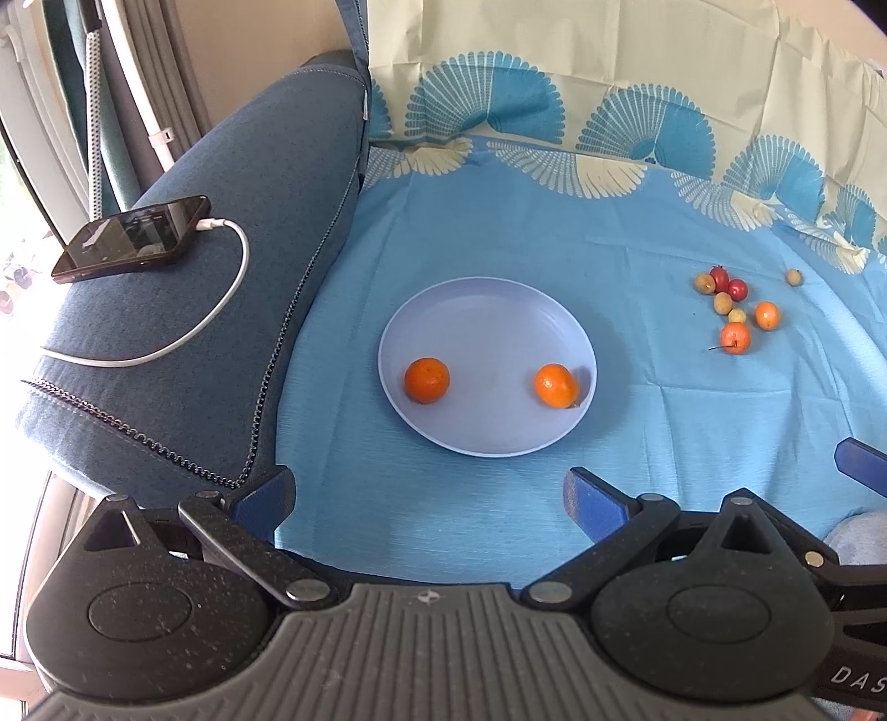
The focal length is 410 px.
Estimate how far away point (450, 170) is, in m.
0.587
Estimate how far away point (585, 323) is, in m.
0.423
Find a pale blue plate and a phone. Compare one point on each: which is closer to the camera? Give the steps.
Pale blue plate: pixel (488, 310), depth ≈ 41.7 cm
Phone: pixel (132, 238), depth ≈ 25.7 cm
Depths: 25.7 < 41.7
Closer: phone
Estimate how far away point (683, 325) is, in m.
0.419
